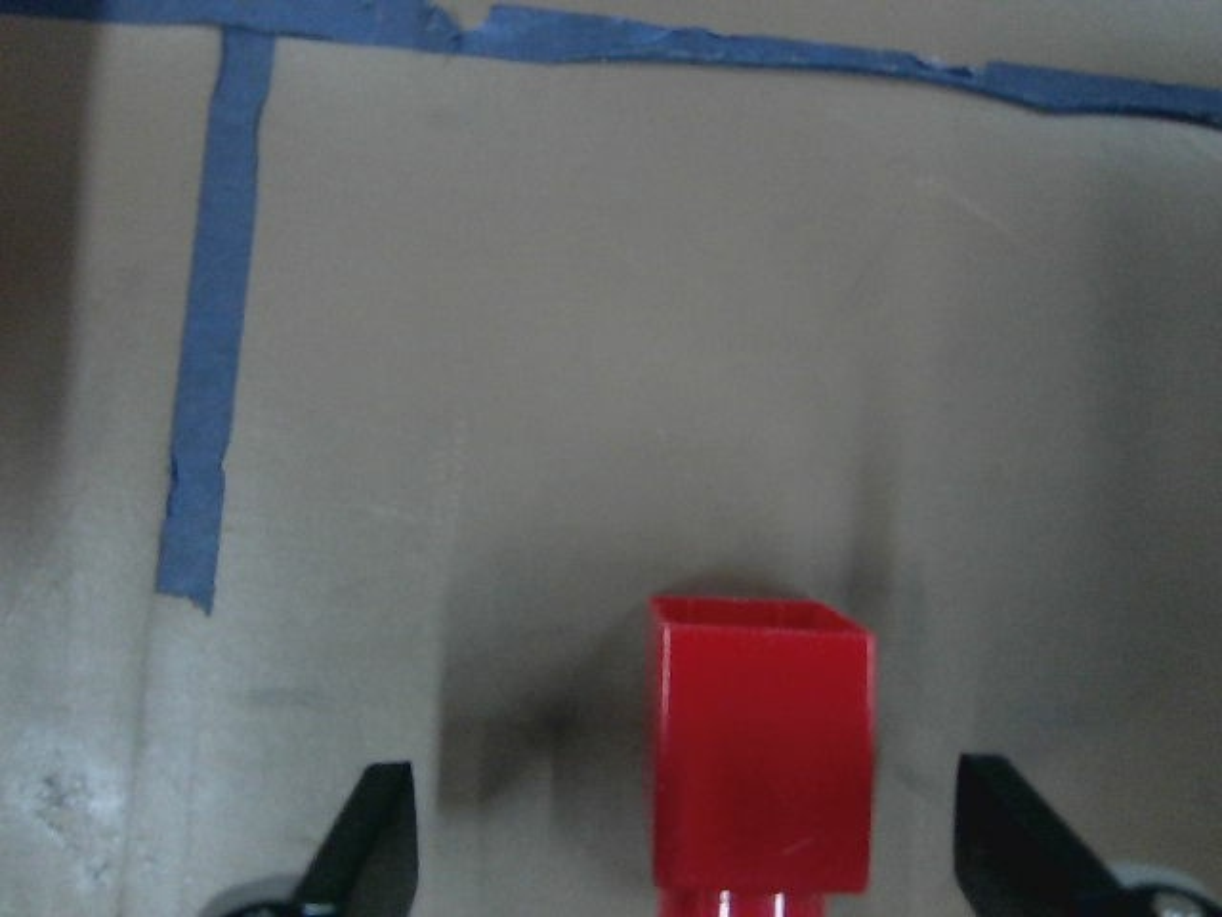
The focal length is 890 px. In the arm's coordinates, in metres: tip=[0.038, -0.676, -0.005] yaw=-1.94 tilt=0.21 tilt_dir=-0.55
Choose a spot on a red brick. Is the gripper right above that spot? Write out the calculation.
Red brick: pixel (766, 763)
Where the gripper would land: (680, 778)
Gap right in the picture: about 0.009 m
Gap up in the picture: about 0.011 m
Picture right, in the arm's axes = (cos(yaw), sin(yaw)) = (cos(-1.94), sin(-1.94)) = (-0.361, -0.933)
Picture up, in the arm's axes = (-sin(yaw), cos(yaw)) = (0.933, -0.361)
Move = gap right * picture right + gap up * picture up = 0.009 * (-0.361, -0.933) + 0.011 * (0.933, -0.361) = (0.007, -0.012) m
New position = tip + move = (0.038, -0.676) + (0.007, -0.012) = (0.045, -0.688) m
Length of the move = sqrt(0.007^2 + (-0.012)^2) = 0.014 m
Lined up (within 0.02 m)? 0.014 < 0.02, so yes
